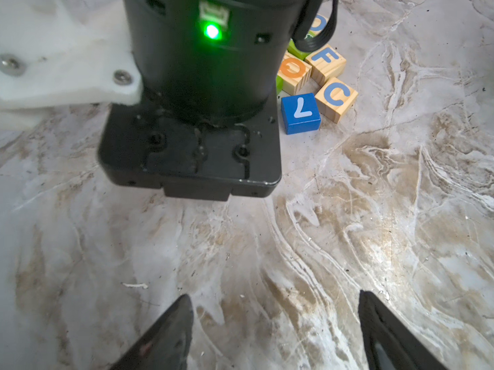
Q: Operator here: in the gripper camera, should I jog up or down to aim at the wood block seen at [294, 73]?
A: Up.
Q: Is the gripper going to be short of the wood block seen at [294, 73] even after moving 0.32 metres in the direction it points?
A: No
Q: In the wrist cam view, is the blue cube up or down from where the gripper points, and by how much? (Unit: meters) A rough figure will do.
A: Nudge it 0.04 metres up.
Q: The blue cube — how far ahead of the fingertips along the approach axis? (Unit: meters) A rough figure will do.
A: 0.14 metres.
